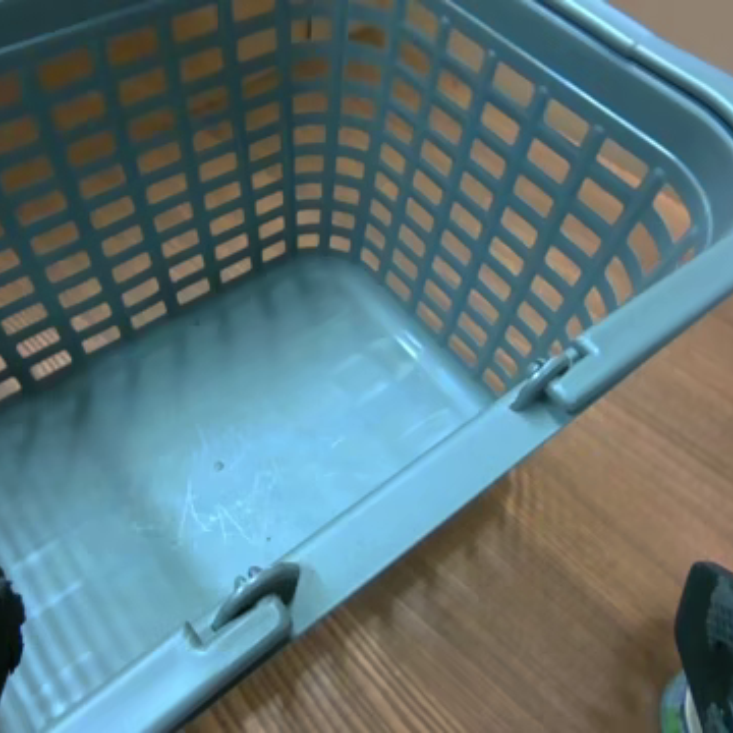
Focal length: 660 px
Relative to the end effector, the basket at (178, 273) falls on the left.
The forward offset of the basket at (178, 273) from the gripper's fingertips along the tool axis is 369mm.
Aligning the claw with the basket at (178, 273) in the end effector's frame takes 119mm to the left and 71mm down.
